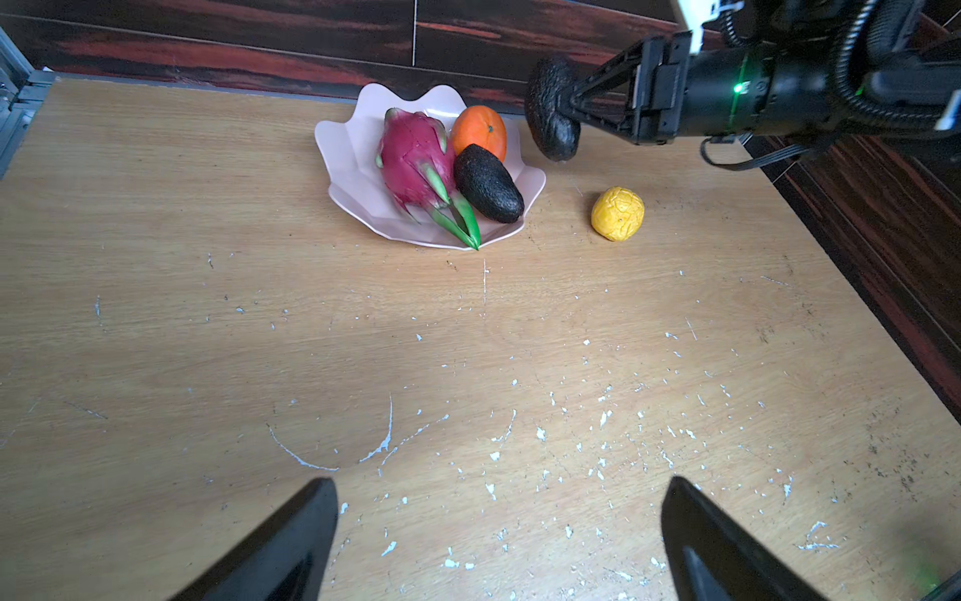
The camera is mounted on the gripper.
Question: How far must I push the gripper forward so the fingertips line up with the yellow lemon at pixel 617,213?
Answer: 14.8 in forward.

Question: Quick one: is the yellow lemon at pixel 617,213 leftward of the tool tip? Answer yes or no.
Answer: no

